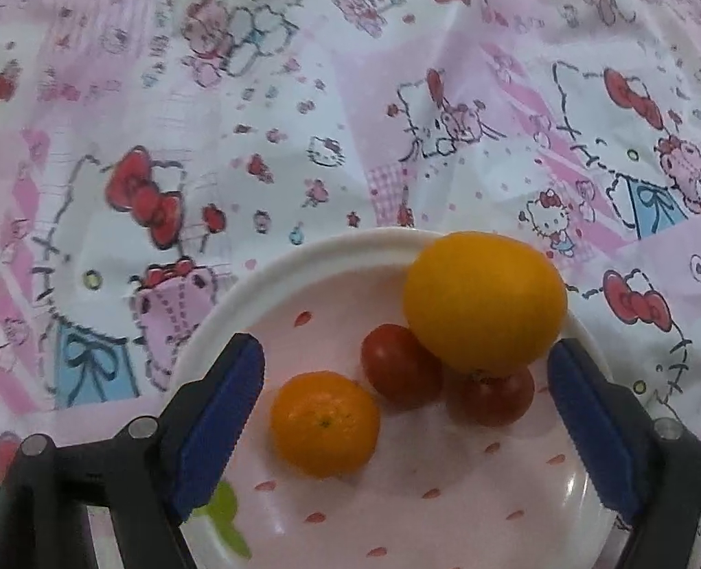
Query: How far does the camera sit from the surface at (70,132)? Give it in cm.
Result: 20.7 cm.
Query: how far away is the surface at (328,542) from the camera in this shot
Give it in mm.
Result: 162 mm.
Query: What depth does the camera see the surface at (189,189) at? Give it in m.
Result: 0.196 m.
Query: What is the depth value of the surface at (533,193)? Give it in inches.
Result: 8.3 in.
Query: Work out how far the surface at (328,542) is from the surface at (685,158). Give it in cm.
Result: 31.8 cm.
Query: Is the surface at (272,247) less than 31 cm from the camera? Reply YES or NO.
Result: YES.
